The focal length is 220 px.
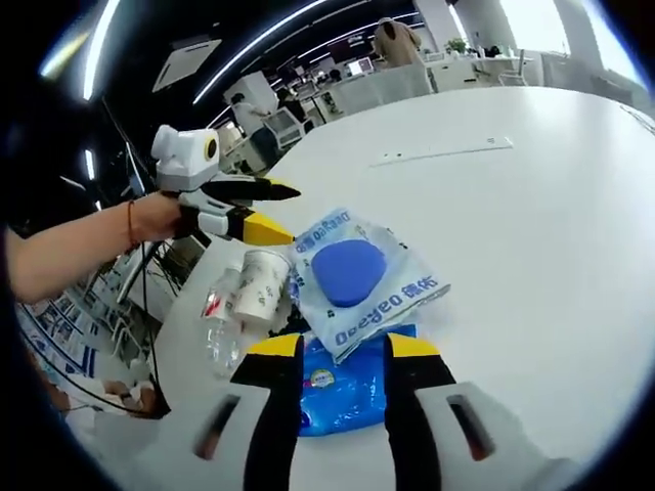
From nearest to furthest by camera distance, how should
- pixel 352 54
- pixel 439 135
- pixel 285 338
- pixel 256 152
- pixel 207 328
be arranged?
pixel 285 338 → pixel 207 328 → pixel 439 135 → pixel 352 54 → pixel 256 152

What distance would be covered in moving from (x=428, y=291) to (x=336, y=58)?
137.42 inches

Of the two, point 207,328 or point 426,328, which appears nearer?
point 426,328

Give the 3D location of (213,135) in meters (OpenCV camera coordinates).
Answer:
(-0.140, -0.115, 0.192)

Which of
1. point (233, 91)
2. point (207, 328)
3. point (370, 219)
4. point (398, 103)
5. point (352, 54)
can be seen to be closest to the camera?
point (207, 328)

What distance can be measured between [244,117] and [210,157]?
11.157 feet

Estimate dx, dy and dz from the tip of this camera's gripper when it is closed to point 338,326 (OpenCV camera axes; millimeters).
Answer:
(-12, 13, 30)

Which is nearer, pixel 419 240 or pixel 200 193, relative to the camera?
pixel 200 193

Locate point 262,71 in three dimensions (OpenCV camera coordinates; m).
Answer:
(-2.114, -4.651, 4.388)

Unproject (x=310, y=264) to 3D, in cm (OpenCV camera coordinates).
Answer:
(-3.5, 3.3, 26.7)

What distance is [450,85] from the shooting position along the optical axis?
1.99 m

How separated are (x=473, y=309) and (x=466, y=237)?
8.7 cm

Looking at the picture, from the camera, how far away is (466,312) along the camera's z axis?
160 millimetres

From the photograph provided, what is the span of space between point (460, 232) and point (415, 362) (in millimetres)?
189

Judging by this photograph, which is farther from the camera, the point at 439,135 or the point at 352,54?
the point at 352,54

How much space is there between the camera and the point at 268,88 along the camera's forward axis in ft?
15.41

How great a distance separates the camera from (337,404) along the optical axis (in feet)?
0.41

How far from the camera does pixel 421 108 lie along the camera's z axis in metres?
0.60

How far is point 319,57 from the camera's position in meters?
3.87

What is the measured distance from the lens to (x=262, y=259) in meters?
0.24

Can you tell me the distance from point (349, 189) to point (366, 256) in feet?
0.67

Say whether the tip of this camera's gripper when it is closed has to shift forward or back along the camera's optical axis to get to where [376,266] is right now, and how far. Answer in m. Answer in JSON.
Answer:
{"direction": "forward", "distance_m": 0.075}

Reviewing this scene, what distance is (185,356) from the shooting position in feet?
0.88

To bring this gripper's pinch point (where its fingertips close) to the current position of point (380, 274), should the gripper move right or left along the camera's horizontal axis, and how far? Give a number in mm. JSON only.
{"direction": "right", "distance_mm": 27}

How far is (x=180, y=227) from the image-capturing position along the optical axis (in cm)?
20.8

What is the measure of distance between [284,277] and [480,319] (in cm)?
22.0

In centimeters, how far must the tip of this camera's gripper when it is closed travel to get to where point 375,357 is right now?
4.2
